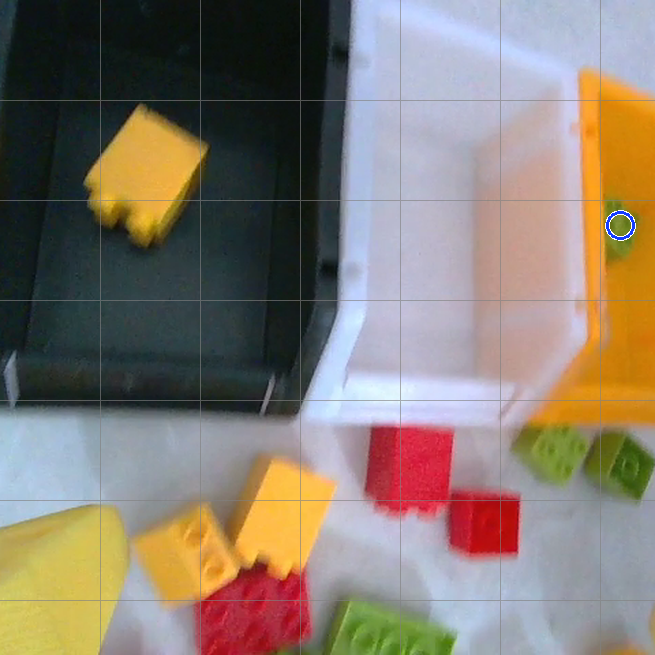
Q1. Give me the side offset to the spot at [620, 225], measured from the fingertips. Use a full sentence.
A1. The off-center distance of the spot at [620, 225] from the gripper centerline is 0.149 m to the right.

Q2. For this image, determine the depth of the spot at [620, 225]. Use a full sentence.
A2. The camera's distance to the spot at [620, 225] comes out to 0.344 m.

